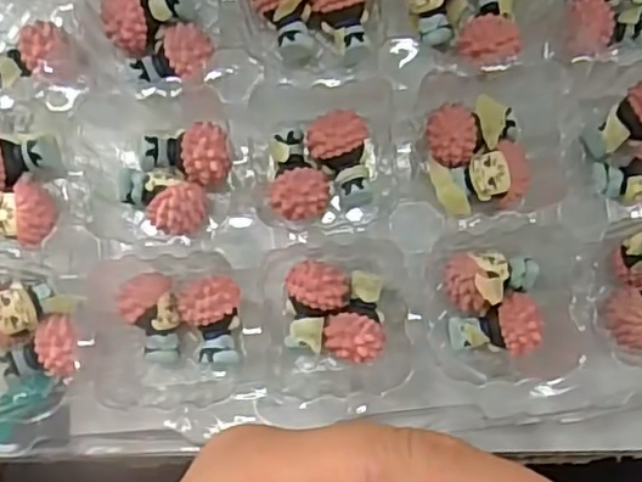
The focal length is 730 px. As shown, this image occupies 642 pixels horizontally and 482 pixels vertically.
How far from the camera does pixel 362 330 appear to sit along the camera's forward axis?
0.23 m

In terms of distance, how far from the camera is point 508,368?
0.806ft

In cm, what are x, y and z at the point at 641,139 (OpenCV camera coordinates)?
(10.6, -3.3, 24.1)

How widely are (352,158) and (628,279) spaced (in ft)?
0.32

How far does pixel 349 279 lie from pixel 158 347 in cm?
6.6

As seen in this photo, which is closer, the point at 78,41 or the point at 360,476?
the point at 360,476

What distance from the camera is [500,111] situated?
0.24 m

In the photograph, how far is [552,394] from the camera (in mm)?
247

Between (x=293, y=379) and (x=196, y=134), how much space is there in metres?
0.09

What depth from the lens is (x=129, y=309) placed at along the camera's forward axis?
0.747ft

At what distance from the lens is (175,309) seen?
0.765 feet

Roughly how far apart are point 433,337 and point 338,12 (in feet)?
0.37

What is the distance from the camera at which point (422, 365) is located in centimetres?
24.8

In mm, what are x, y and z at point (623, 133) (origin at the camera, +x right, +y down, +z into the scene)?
(99, -35, 239)

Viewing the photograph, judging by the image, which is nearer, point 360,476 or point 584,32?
point 360,476

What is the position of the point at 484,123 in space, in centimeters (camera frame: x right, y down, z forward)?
(5.4, -3.8, 24.0)

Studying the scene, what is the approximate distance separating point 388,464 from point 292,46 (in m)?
0.17

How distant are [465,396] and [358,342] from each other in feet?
0.15

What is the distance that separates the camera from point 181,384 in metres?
0.24

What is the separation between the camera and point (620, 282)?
24.0 centimetres
